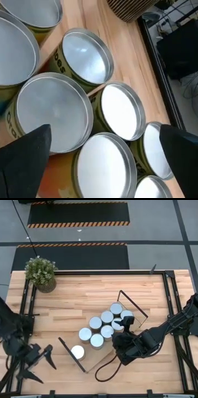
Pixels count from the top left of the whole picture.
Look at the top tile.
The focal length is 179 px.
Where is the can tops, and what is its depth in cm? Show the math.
Pixel: (54, 112)
Edges: (22, 87), (88, 135)
Apparent size = √((88 − 22)² + (135 − 87)²) = 82 px
Actual size ≈ 6.8 cm
Distance from the camera = focal length × actual size / apparent size = 179 × 6.8 / 82 = 14.8 cm
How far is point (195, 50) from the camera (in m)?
2.18
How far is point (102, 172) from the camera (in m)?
0.15
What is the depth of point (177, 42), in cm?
235.7
